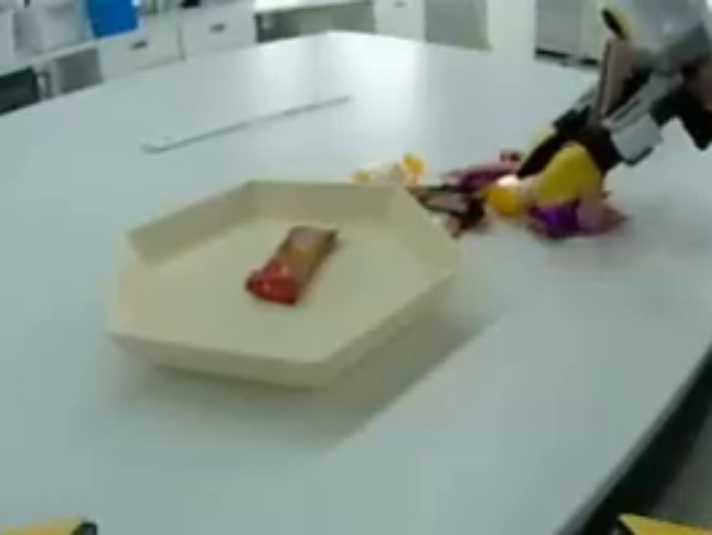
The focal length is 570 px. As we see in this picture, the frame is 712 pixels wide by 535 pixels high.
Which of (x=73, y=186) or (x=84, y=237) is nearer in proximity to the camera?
(x=84, y=237)

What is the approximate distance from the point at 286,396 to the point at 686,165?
484 mm

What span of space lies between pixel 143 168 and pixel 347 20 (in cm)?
308.6

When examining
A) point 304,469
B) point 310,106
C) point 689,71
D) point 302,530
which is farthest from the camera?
point 310,106

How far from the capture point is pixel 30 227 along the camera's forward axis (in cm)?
46.3

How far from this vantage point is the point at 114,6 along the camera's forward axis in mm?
2233

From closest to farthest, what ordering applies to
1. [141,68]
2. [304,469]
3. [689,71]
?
[304,469] → [689,71] → [141,68]

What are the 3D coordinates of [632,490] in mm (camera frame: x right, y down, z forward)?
(126, 100, 221)

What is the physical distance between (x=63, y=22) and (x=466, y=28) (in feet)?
9.946

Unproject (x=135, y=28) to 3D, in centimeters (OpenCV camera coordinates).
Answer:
(-100.3, -110.1, 229.7)

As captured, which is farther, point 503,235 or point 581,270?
point 503,235

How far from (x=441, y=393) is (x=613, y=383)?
89 millimetres

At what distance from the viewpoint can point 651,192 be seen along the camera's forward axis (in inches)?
18.04

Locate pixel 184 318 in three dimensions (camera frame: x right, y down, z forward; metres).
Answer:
(-0.099, 0.029, 0.315)

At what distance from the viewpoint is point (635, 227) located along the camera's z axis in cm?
40.0

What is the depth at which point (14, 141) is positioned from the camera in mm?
765

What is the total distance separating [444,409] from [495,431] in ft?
0.087

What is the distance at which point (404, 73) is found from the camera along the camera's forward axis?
89.8 cm

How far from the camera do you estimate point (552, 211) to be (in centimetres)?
39.0

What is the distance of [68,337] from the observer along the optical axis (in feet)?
1.030

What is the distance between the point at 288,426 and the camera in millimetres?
249

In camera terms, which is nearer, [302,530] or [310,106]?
[302,530]

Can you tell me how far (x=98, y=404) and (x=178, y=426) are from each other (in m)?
0.051
